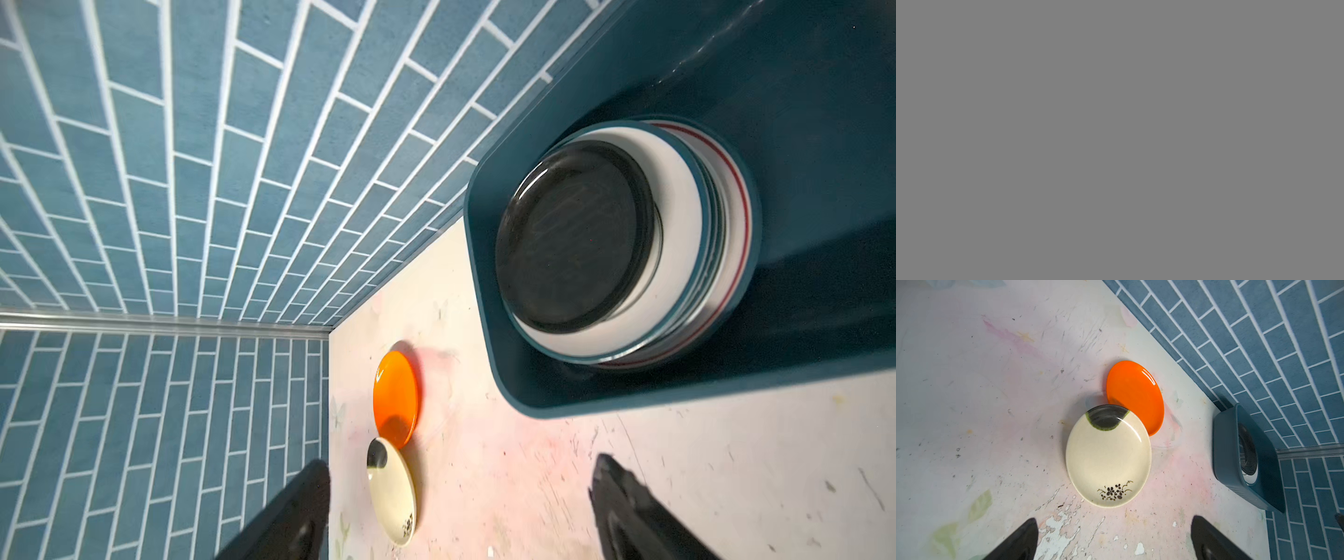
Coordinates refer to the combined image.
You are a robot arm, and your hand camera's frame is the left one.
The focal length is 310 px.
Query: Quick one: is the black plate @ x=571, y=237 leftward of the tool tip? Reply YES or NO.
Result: NO
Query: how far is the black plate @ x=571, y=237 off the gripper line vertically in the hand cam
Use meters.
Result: up by 0.007 m
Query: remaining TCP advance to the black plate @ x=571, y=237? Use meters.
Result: 0.195 m
